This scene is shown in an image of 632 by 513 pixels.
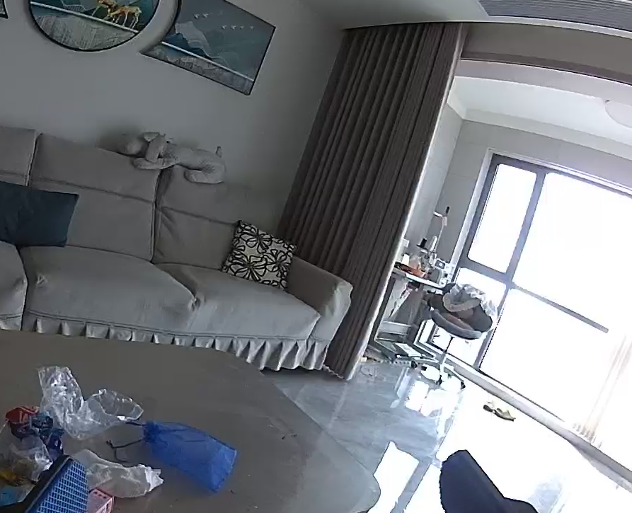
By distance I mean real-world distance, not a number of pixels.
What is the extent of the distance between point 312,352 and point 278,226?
3.419 feet

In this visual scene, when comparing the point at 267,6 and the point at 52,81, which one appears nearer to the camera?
the point at 52,81

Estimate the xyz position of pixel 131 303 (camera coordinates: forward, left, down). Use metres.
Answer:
(1.570, 0.707, 0.165)

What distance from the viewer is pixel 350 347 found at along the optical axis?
2495mm

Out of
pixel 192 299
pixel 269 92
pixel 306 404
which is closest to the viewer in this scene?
pixel 192 299

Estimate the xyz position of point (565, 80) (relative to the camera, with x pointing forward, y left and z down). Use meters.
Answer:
(2.014, -1.400, -1.047)

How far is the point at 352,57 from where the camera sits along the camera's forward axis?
293.1 cm

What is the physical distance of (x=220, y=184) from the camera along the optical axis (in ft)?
8.097

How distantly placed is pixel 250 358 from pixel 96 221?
1016 mm

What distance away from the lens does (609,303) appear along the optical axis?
121.35 inches

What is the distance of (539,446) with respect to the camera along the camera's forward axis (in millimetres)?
2570

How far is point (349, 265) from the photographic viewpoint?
2.609m

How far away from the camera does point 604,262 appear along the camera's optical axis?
10.482ft

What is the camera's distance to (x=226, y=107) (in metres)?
2.592

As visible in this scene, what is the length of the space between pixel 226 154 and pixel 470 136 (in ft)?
8.834

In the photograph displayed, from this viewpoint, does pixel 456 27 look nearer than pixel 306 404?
No

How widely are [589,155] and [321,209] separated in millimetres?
2560

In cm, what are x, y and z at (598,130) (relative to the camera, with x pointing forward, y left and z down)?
(303.5, -240.0, -118.3)

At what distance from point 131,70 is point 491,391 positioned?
12.050 feet

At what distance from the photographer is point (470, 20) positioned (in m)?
2.195

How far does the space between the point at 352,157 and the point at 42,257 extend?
6.332 feet

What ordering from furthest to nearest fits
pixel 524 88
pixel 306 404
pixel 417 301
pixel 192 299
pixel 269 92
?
pixel 417 301 > pixel 524 88 > pixel 269 92 > pixel 306 404 > pixel 192 299
